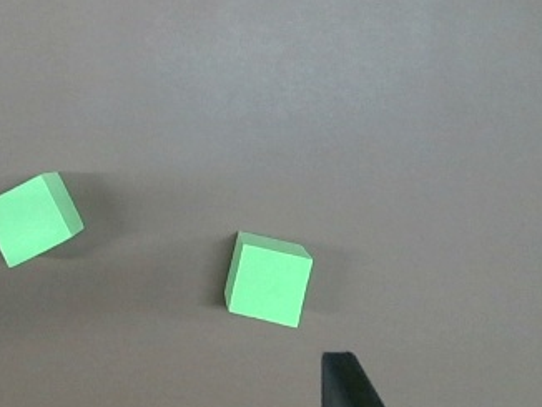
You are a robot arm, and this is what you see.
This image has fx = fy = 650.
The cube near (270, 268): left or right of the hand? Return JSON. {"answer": "right"}
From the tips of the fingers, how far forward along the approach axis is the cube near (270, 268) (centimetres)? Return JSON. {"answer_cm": 36.8}
